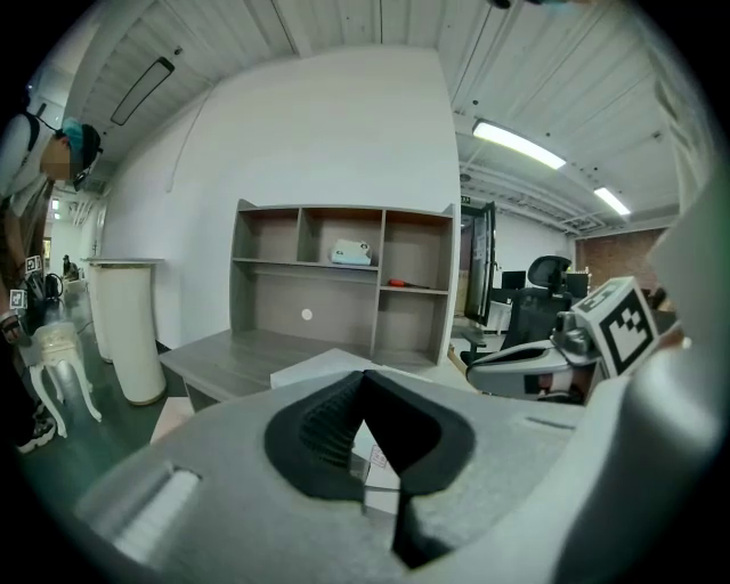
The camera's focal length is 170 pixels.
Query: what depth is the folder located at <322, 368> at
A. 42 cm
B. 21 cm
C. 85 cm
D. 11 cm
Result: A
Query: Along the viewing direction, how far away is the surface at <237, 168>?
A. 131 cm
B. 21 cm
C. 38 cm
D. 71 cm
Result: D
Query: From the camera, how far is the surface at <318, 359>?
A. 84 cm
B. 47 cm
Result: B
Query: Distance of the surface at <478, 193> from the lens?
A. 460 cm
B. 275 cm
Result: B
